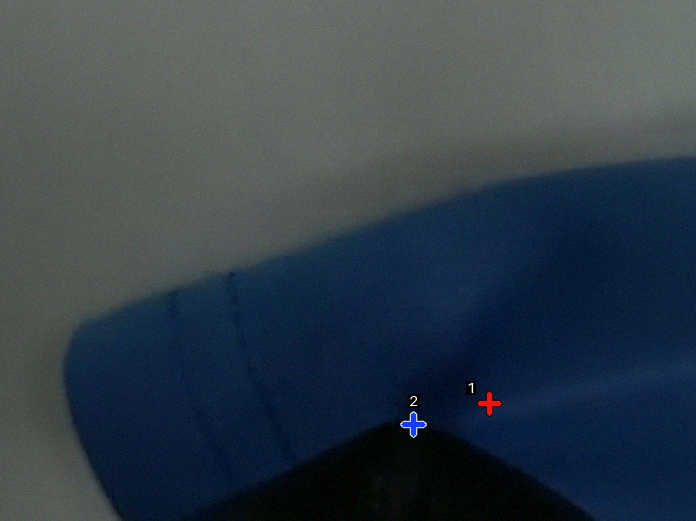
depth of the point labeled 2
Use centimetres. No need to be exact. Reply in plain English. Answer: Looking through the camera, the point labeled 2 is about 12 cm away.
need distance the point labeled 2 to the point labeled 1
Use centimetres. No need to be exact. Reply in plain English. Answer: From the point labeled 2 to the point labeled 1 it is 1 cm.
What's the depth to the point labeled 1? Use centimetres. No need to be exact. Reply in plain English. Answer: The camera is separated from the point labeled 1 by 13 cm.
